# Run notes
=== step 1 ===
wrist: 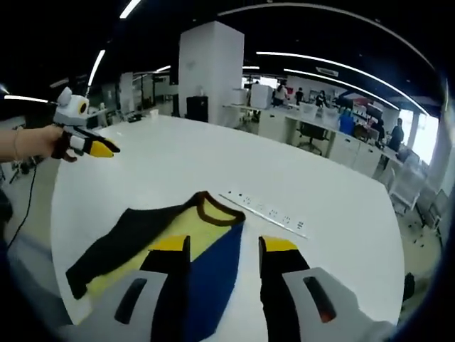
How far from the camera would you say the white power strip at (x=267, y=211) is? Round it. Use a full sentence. The white power strip at (x=267, y=211) appears at a camera distance of 0.4 metres.
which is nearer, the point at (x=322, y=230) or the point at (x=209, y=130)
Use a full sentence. The point at (x=322, y=230) and the point at (x=209, y=130) differ in depth, and the closer of them is the point at (x=322, y=230).
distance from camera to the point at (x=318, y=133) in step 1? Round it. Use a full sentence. The photo places the point at (x=318, y=133) in step 1 at a depth of 2.5 metres.
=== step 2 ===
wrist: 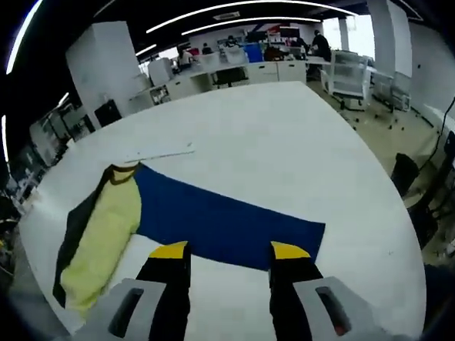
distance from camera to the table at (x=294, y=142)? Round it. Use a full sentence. From where the picture was taken, the table at (x=294, y=142) is about 0.4 metres away.
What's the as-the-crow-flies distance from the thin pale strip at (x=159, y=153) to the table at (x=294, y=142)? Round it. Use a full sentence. The real-world distance between the thin pale strip at (x=159, y=153) and the table at (x=294, y=142) is approximately 0.4 metres.
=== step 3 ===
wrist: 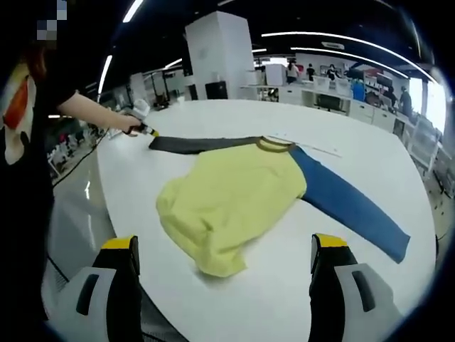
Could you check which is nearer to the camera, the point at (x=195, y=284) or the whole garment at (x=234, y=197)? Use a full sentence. Of the two, the point at (x=195, y=284) and the whole garment at (x=234, y=197), the one nearest the camera is the point at (x=195, y=284).
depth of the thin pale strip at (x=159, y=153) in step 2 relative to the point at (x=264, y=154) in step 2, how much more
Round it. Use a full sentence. The thin pale strip at (x=159, y=153) in step 2 sits deeper in the scene than the point at (x=264, y=154) in step 2, by 0.1 metres.
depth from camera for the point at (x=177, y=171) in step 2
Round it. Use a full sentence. The point at (x=177, y=171) in step 2 has a depth from the camera of 0.4 metres.
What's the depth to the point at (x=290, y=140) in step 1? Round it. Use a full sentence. The distance from the camera to the point at (x=290, y=140) in step 1 is 2.7 metres.
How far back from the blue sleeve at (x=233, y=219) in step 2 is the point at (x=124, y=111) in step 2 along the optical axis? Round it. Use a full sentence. Relative to the camera, the point at (x=124, y=111) in step 2 is deeper than the blue sleeve at (x=233, y=219) in step 2 by 2.1 metres.
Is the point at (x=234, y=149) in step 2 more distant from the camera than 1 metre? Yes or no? no
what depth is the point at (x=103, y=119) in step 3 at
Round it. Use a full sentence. Along the camera's viewing axis, the point at (x=103, y=119) in step 3 is 0.4 metres out.
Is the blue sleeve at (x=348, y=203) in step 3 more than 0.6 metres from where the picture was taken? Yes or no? no
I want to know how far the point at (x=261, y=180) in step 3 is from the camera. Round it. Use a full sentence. The distance from the camera to the point at (x=261, y=180) in step 3 is 0.3 metres.
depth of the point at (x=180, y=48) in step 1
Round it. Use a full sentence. In camera coordinates, the point at (x=180, y=48) in step 1 has a depth of 2.5 metres.
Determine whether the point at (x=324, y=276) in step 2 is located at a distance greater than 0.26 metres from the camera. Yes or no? no
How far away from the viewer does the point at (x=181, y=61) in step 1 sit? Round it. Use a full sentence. Along the camera's viewing axis, the point at (x=181, y=61) in step 1 is 2.6 metres out.
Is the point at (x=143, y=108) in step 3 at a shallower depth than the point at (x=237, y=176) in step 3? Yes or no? no
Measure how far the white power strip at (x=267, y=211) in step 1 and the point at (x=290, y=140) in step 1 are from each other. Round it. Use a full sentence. The straight-line distance between the white power strip at (x=267, y=211) in step 1 and the point at (x=290, y=140) in step 1 is 2.6 metres.
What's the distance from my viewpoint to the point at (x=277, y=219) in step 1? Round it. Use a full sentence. Looking through the camera, the point at (x=277, y=219) in step 1 is about 0.4 metres away.
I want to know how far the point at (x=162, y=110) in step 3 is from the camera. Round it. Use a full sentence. Judging by eye, the point at (x=162, y=110) in step 3 is 1.5 metres from the camera.
